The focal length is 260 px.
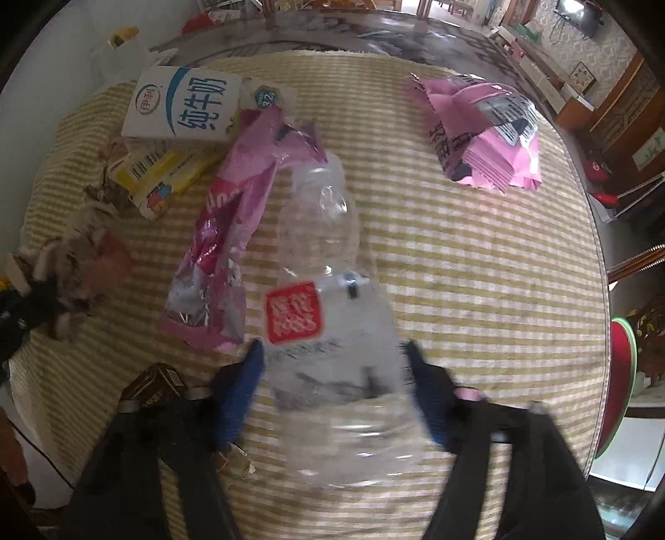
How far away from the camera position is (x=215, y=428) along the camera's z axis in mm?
62

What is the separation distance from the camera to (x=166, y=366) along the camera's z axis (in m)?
0.124

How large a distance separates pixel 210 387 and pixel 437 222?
6.27 inches

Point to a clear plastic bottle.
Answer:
(332,332)

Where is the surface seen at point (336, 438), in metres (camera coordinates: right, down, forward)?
(0.001, 0.059, 0.081)

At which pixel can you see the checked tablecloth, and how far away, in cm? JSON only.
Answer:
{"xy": [457, 291], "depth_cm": 14.7}

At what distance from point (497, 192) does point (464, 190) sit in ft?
0.110

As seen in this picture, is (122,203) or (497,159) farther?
(122,203)

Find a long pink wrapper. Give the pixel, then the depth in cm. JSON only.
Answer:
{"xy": [225, 233], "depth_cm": 11.7}

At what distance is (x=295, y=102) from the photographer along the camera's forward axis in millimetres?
138

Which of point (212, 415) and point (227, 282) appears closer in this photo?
point (212, 415)

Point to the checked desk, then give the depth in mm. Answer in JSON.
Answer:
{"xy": [479, 291], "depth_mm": 147}

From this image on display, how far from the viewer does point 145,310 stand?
0.146m

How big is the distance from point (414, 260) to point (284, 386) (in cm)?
10.7

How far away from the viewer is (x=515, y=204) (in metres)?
0.164

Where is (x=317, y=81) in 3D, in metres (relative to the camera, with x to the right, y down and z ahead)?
(-0.016, -0.202, 0.203)

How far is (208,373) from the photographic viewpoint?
136mm

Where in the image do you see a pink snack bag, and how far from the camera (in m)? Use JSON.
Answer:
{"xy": [483, 132], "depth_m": 0.095}

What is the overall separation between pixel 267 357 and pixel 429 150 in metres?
0.188

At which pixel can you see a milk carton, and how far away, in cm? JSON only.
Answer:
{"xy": [183, 109], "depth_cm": 10.0}

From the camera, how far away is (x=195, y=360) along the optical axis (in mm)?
138

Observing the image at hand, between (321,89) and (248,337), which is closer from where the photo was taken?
(248,337)

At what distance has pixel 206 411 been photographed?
0.067 m
